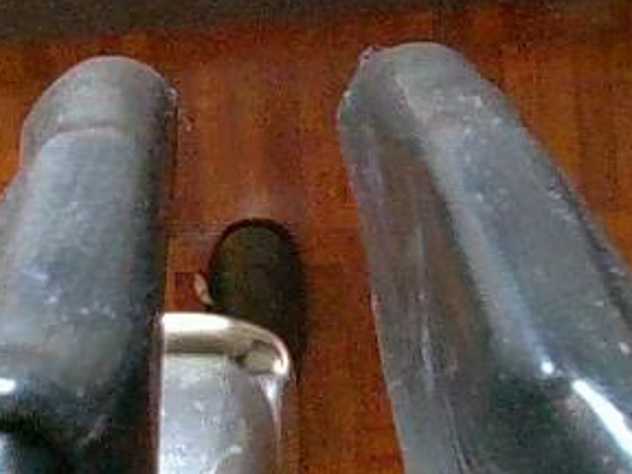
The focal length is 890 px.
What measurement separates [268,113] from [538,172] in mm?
867

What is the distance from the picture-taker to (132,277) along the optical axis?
0.203 ft

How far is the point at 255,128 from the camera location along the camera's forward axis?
932 millimetres

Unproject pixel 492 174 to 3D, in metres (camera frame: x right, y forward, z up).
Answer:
(0.013, 0.069, 0.005)

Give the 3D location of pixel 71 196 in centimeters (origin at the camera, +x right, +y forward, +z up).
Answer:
(-1.9, 6.5, 0.3)

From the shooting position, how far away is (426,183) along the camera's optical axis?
0.072m

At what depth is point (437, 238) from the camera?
0.070m

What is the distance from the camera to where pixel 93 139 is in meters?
0.071

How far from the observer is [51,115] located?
0.077m

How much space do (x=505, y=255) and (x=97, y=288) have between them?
2.9cm

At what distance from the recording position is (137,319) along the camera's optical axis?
2.38 inches

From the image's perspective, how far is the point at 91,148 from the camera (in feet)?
0.228

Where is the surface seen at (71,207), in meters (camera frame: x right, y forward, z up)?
(-0.018, 0.064, 0.002)

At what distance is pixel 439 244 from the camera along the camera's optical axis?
0.070 meters
